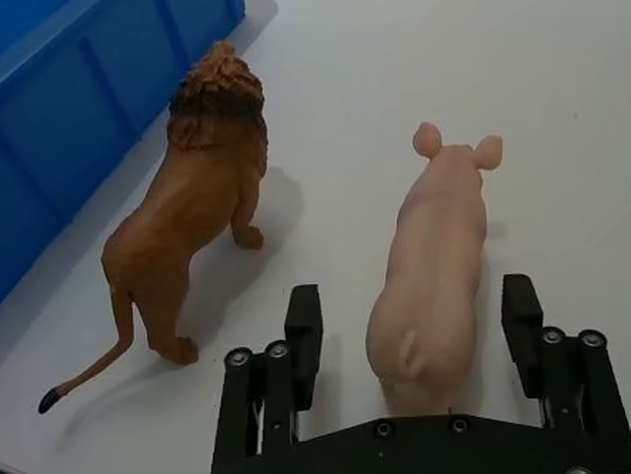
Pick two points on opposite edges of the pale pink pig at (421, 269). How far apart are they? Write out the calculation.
True size ≈ 2.7 cm
Edges: (387, 265), (479, 278)
Size in pixels = √((479 − 387)² + (278 − 265)²) = 93 px
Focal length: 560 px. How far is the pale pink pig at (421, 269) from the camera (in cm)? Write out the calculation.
Depth = focal length × true size ÷ size in pixels = 560 × 2.7 ÷ 93 = 16.3 cm
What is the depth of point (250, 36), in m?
0.306
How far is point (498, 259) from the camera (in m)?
0.211
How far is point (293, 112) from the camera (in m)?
0.266
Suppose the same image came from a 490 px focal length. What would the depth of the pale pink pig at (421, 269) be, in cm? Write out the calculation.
Depth = focal length × true size ÷ size in pixels = 490 × 2.7 ÷ 93 = 14.2 cm
